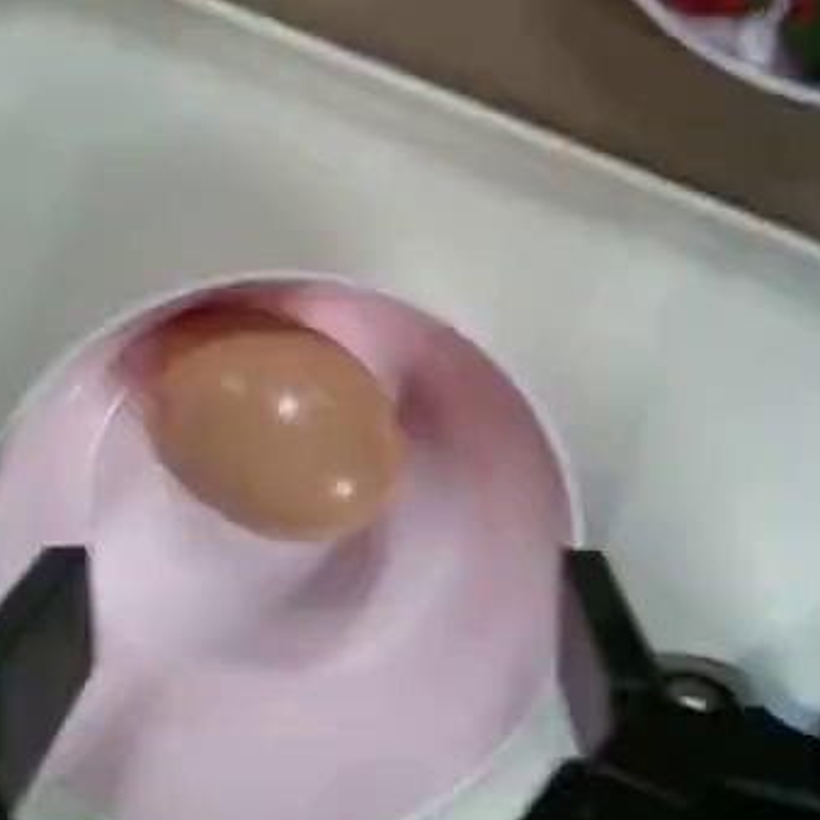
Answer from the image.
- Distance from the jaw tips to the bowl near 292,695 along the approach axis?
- Still 2 inches.
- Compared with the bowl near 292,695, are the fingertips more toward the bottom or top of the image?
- The fingertips are closer to the top edge than the bowl near 292,695.
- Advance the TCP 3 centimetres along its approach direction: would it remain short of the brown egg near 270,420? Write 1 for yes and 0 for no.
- 0
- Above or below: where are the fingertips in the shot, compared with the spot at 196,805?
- In the shot, the fingertips are above the spot at 196,805.
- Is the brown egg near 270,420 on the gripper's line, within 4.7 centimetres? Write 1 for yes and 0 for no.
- 1
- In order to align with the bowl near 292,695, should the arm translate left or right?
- The answer is left.
